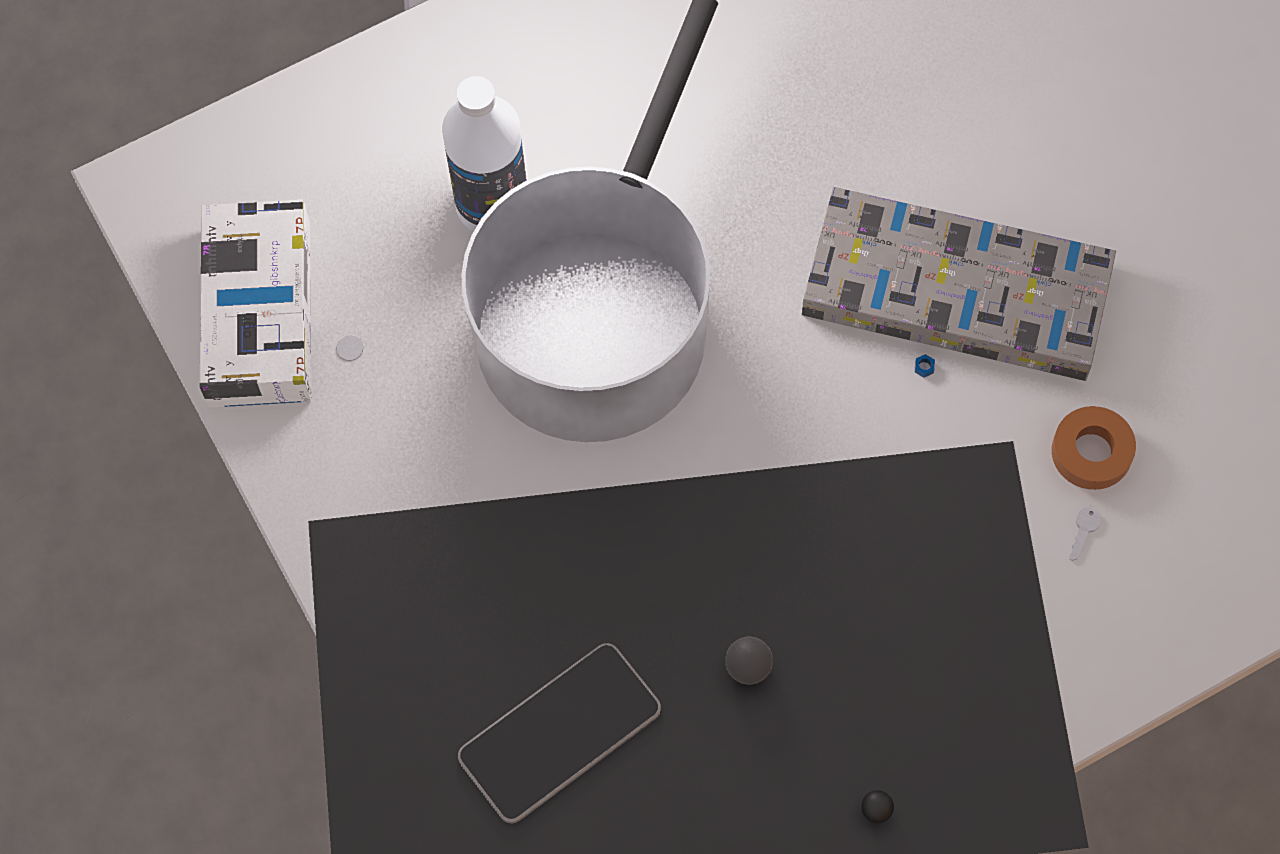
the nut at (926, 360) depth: 2.12 m.
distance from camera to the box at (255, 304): 2.10 m.
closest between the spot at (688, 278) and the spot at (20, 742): The spot at (688, 278).
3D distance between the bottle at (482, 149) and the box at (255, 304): 0.24 m.
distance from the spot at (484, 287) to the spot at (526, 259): 0.06 m.
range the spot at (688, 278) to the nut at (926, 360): 0.21 m.
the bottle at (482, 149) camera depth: 2.05 m.
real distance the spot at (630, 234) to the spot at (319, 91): 0.31 m.
